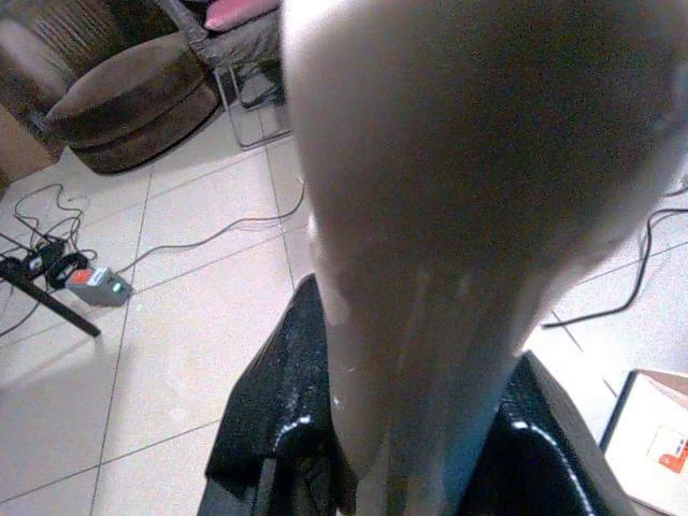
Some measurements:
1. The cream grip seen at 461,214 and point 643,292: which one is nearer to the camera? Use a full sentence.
Of point 643,292 and the cream grip seen at 461,214, the one nearer the lens is the cream grip seen at 461,214.
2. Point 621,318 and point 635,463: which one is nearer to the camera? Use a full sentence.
Of point 635,463 and point 621,318, the one nearer the lens is point 635,463.
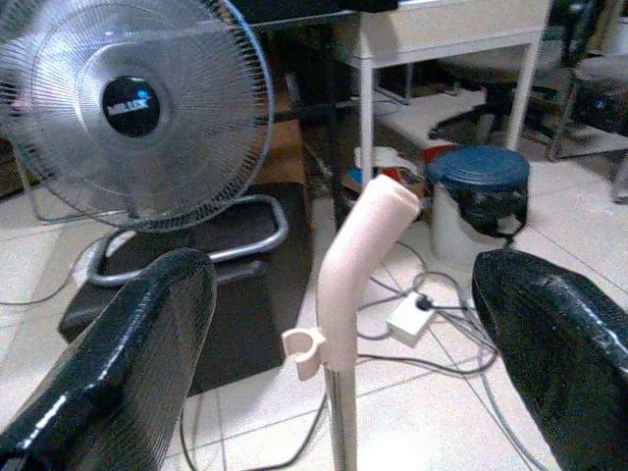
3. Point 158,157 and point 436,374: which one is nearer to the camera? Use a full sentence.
Of point 436,374 and point 158,157, the one nearer the lens is point 158,157.
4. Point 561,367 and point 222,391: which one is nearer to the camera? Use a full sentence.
Of point 222,391 and point 561,367, the one nearer the lens is point 561,367.
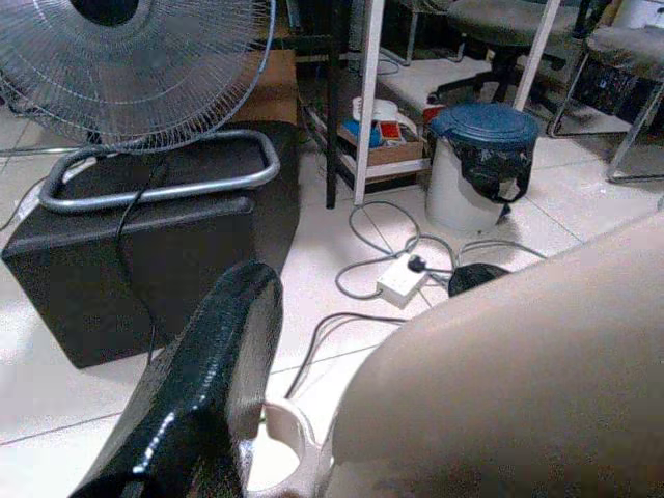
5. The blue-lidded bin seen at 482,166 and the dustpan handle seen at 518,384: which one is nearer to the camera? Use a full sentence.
Of the dustpan handle seen at 518,384 and the blue-lidded bin seen at 482,166, the one nearer the lens is the dustpan handle.
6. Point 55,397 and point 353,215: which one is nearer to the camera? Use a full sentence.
Of point 353,215 and point 55,397, the one nearer the lens is point 55,397.
